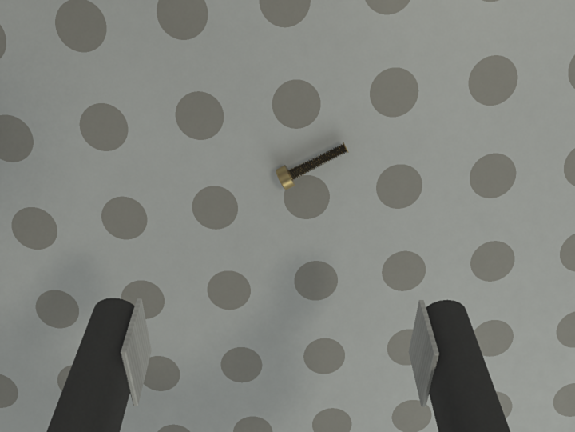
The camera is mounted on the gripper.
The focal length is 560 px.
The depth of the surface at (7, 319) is 257 mm.
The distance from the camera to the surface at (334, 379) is 269 mm.
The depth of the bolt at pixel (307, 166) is 227 mm.
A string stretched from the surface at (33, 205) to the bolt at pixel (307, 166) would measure 117 mm.
